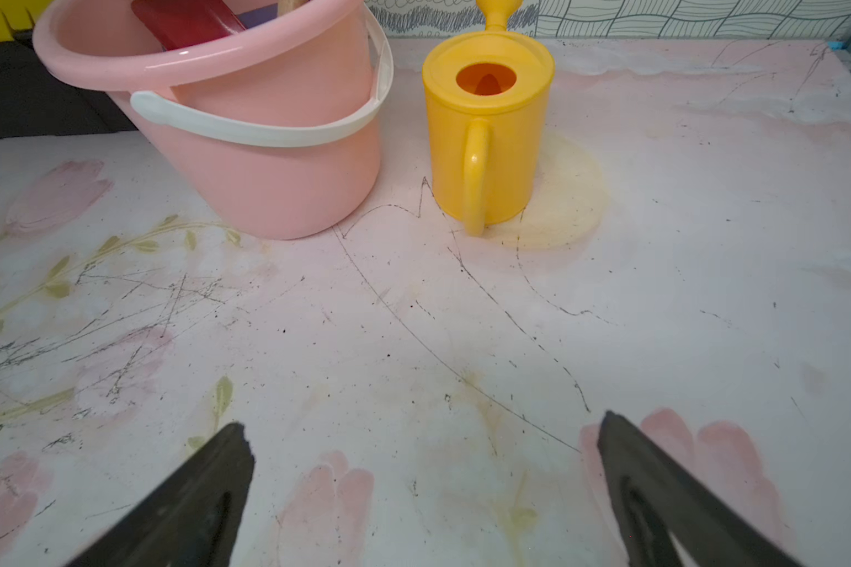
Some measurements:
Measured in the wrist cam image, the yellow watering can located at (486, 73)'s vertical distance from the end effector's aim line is 0.06 meters up.
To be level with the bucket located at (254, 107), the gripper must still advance 0.16 meters.
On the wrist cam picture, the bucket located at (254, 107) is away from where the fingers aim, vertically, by 0.05 meters up.
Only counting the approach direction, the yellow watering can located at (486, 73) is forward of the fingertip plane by 0.23 meters.
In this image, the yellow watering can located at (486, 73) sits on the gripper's right.
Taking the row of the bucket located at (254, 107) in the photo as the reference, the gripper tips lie below it.
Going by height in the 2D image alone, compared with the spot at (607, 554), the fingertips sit higher.
